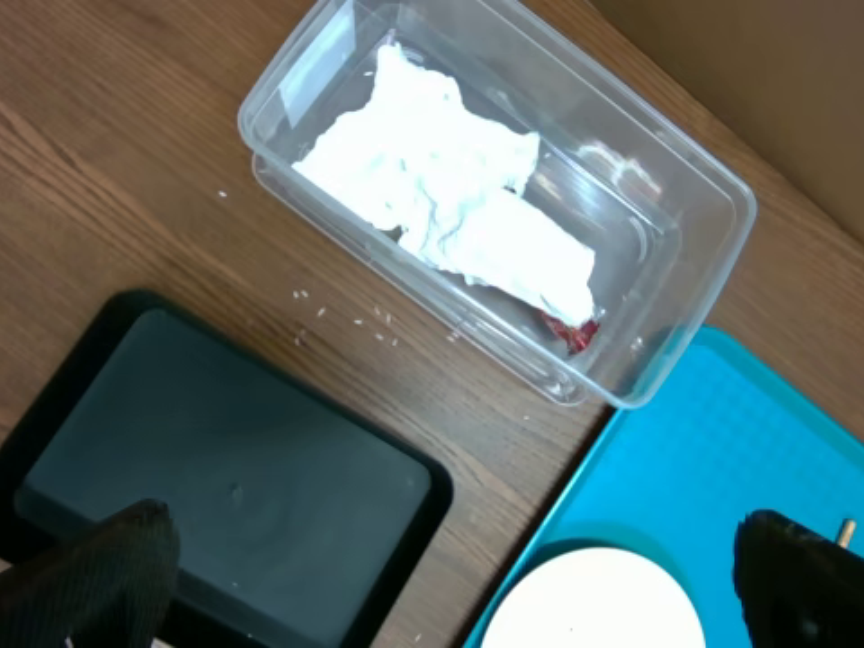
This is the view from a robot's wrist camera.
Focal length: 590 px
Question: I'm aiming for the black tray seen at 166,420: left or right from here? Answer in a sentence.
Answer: To bring the tool in line with the black tray seen at 166,420, nudge it left.

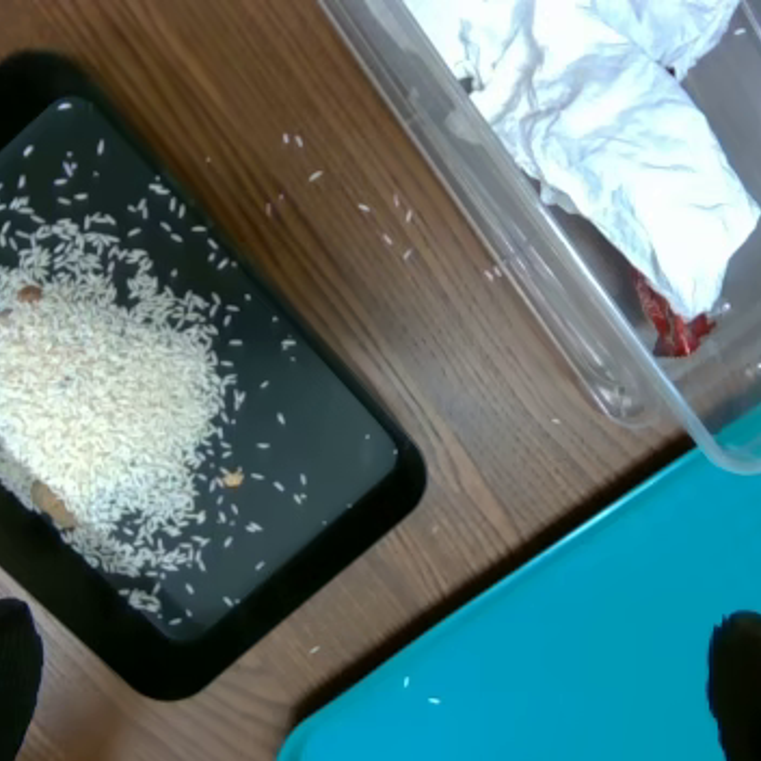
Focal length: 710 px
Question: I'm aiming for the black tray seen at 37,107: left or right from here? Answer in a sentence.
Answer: To bring the tool in line with the black tray seen at 37,107, nudge it left.

